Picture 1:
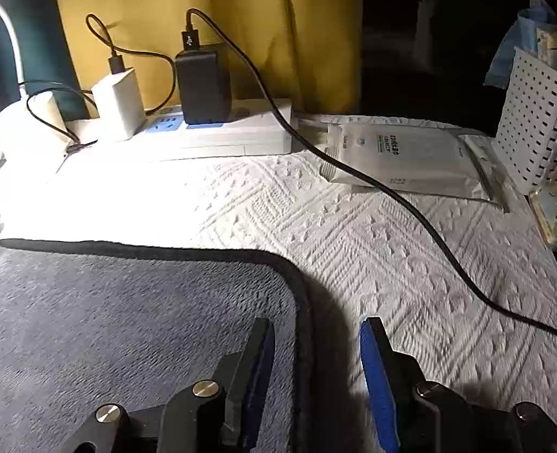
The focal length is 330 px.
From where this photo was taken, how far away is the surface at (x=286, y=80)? about 29.2 centimetres
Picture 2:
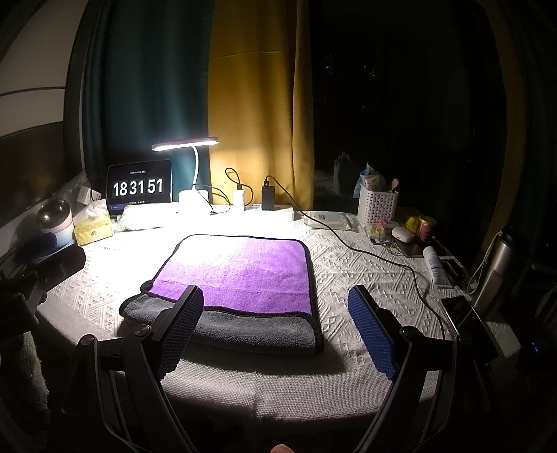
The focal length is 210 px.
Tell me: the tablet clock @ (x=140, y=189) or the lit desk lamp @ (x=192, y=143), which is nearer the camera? the lit desk lamp
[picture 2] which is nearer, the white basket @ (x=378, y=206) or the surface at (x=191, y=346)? the surface at (x=191, y=346)
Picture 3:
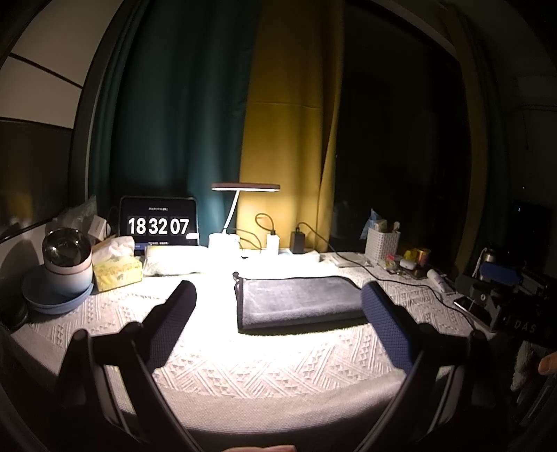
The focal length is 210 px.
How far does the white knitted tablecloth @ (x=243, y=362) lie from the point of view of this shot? about 26.8 centimetres
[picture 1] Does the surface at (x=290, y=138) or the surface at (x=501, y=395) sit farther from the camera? the surface at (x=290, y=138)
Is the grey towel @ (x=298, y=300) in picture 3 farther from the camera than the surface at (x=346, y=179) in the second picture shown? nope
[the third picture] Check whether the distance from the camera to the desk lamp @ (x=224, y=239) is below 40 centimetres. nope
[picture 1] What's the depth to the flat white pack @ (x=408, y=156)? about 24.1 centimetres
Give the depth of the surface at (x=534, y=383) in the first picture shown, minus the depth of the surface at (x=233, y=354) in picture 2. -10.8 centimetres
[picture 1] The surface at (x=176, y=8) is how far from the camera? about 24.8 centimetres
